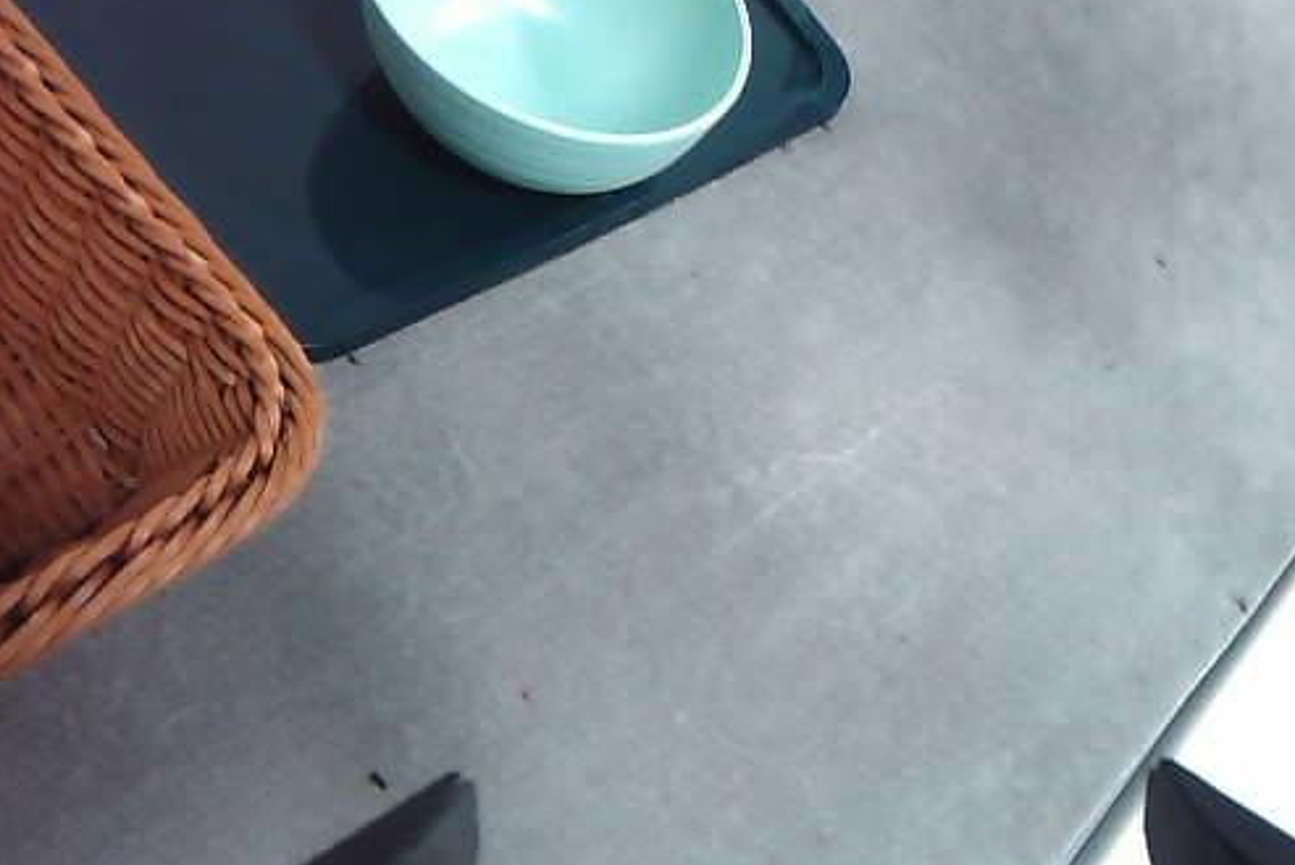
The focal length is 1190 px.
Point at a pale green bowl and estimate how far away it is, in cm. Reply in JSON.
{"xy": [560, 24], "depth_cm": 42.4}
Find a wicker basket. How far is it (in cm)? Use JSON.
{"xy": [140, 421], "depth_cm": 29.4}
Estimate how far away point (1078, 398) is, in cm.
47.2
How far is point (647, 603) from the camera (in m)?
0.355
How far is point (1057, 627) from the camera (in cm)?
42.1
